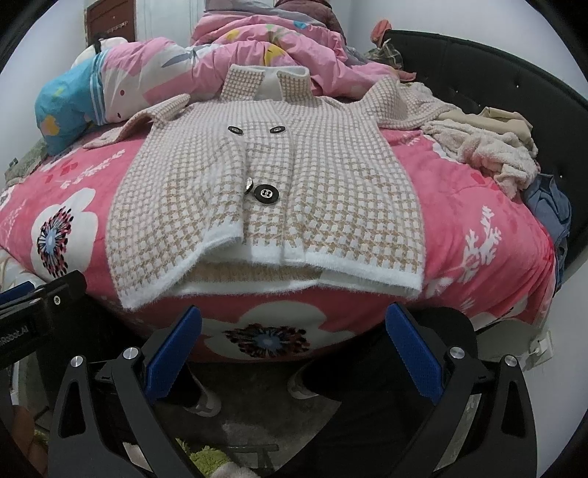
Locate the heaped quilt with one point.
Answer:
(257,48)

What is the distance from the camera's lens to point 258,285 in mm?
216

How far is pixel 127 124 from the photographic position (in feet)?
1.213

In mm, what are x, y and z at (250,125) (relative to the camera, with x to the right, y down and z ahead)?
(-74, -215, 370)

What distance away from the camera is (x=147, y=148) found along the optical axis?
333 mm

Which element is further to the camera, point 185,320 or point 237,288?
point 237,288

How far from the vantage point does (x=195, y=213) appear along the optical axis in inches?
8.97

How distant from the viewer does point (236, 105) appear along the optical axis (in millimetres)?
483

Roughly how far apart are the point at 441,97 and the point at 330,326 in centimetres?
106.2

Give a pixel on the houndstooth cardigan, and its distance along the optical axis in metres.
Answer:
(279, 191), 0.254 metres

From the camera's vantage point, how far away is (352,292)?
0.732 feet

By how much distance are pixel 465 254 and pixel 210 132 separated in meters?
0.407

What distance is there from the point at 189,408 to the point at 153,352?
0.551 m

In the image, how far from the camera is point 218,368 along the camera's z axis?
1.911 feet

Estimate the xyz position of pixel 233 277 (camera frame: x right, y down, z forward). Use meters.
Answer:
(-0.056, 0.033, 0.214)

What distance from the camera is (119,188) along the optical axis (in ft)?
0.840

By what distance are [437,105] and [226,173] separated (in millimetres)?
638

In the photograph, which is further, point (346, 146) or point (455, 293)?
point (346, 146)

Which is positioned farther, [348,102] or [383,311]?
[348,102]
